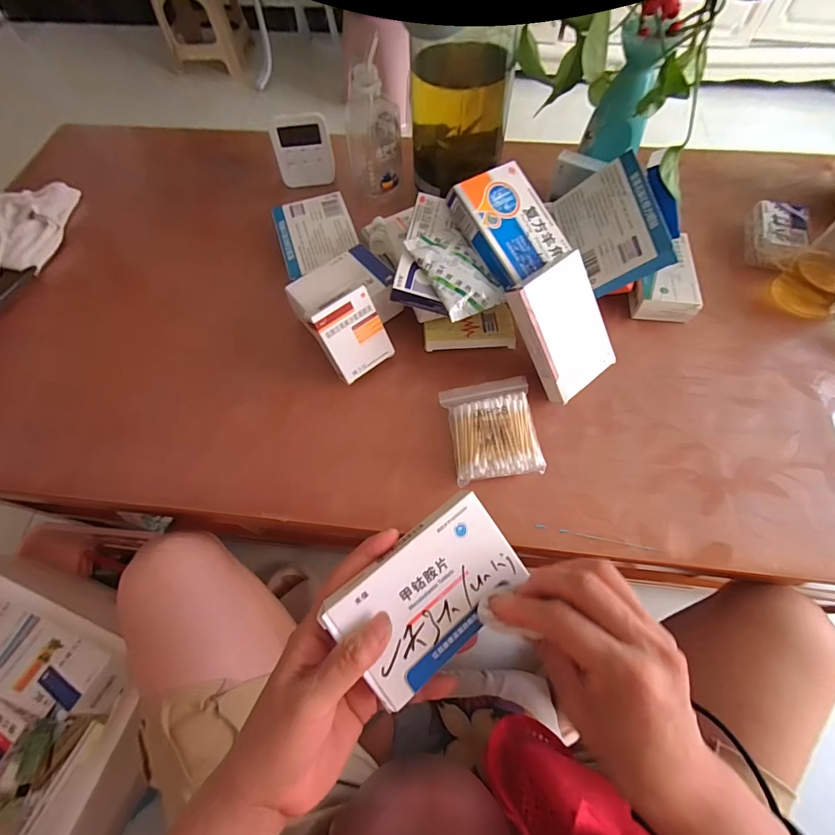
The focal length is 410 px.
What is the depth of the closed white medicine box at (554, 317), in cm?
39.0
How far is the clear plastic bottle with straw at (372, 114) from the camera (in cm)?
49.1
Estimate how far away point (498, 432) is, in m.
0.379
